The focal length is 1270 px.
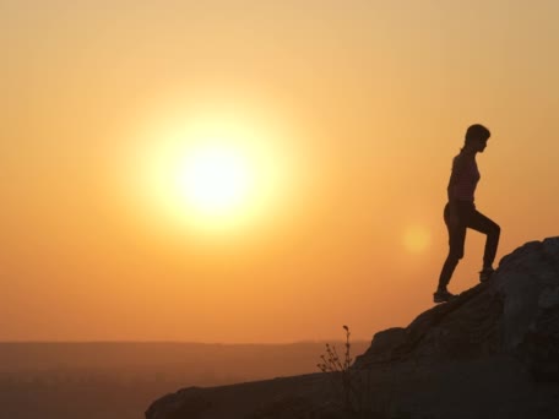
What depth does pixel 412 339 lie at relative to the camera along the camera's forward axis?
56.4 ft

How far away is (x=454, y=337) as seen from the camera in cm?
1629

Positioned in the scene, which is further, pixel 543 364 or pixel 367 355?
pixel 367 355

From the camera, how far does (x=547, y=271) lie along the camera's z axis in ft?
51.0

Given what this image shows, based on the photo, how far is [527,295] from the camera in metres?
15.5

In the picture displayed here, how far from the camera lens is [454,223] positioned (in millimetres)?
17567

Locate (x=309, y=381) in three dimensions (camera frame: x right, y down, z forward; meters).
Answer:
(0.39, 2.22, 16.35)

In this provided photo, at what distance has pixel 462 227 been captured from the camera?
17595 mm

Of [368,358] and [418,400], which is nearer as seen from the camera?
[418,400]

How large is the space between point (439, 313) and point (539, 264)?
6.86ft

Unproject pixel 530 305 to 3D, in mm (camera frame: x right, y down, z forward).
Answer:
(3044, 1169, 15308)

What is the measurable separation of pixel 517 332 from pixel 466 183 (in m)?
3.04

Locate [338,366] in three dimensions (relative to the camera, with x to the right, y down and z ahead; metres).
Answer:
(0.74, 1.95, 15.67)

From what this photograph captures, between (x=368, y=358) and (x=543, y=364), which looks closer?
(x=543, y=364)

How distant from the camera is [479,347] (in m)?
15.9

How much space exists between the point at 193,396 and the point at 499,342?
14.1 ft

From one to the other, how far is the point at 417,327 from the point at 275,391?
235cm

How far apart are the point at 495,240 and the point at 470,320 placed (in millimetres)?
1711

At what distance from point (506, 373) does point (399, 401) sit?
1.37 m

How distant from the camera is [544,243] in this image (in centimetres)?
1610

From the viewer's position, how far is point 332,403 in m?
14.7
